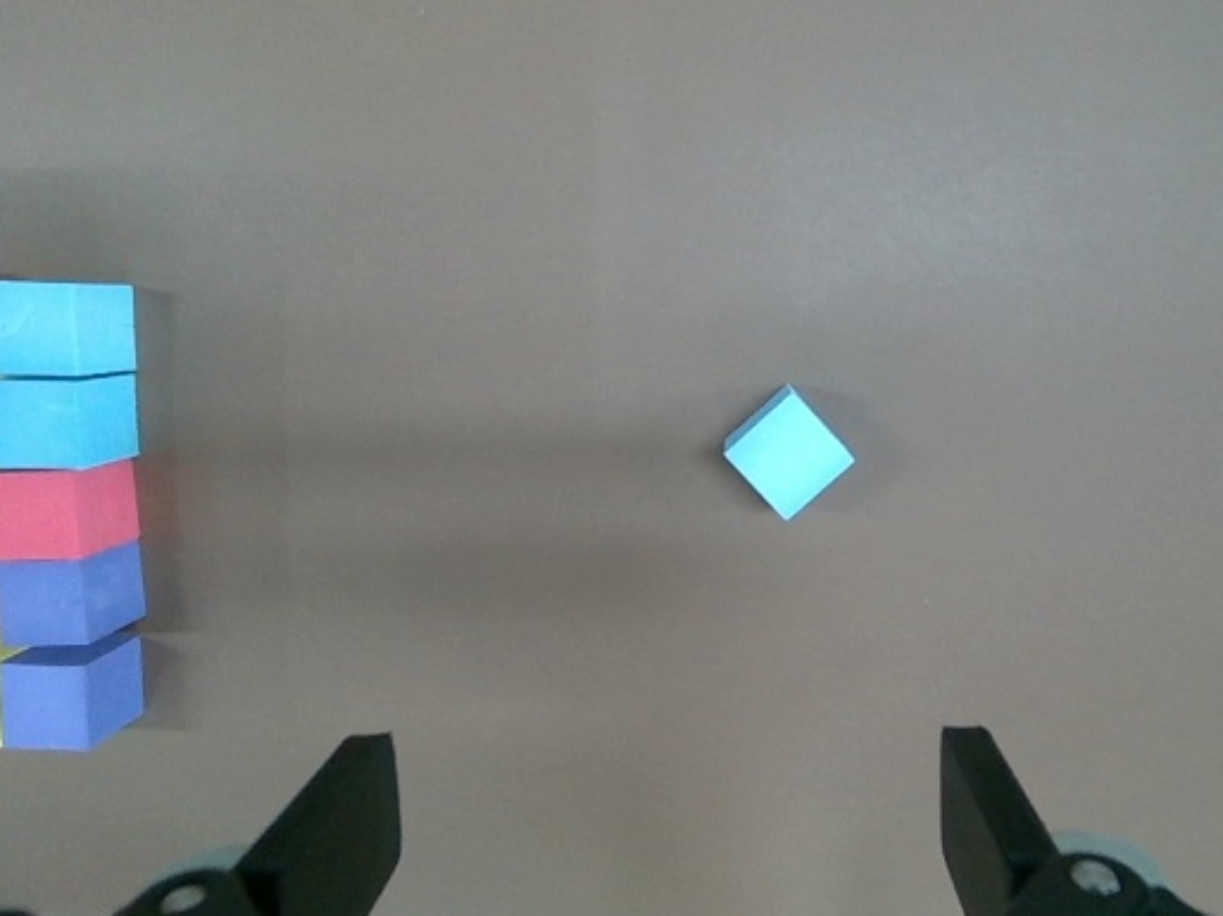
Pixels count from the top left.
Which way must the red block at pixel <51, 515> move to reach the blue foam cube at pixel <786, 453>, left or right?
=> right
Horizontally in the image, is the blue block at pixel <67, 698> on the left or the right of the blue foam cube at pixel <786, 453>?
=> left
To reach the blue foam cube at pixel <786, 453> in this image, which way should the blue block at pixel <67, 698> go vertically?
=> up
